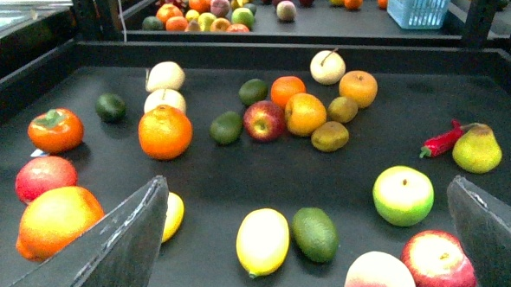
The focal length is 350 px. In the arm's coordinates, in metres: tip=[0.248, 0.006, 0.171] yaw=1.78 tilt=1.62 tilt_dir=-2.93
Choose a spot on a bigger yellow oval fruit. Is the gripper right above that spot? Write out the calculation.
Bigger yellow oval fruit: pixel (261, 241)
Going straight down, the gripper lands: below the image
Gap right in the image: about -0.037 m
Gap up in the image: about 0.236 m
Image right, in the arm's axes = (cos(yaw), sin(yaw)) = (cos(1.78), sin(1.78)) = (-0.208, 0.978)
Image up, in the arm's axes = (-sin(yaw), cos(yaw)) = (-0.978, -0.208)
Move = gap right * image right + gap up * image up = -0.037 * (-0.208, 0.978) + 0.236 * (-0.978, -0.208) = (-0.223, -0.085) m
Goal = tip + move = (0.248, 0.006) + (-0.223, -0.085) = (0.025, -0.079) m
Distance to move = sqrt((-0.223)^2 + (-0.085)^2) = 0.239 m
Lined up (within 0.02 m)? 0.239 >= 0.02, so no
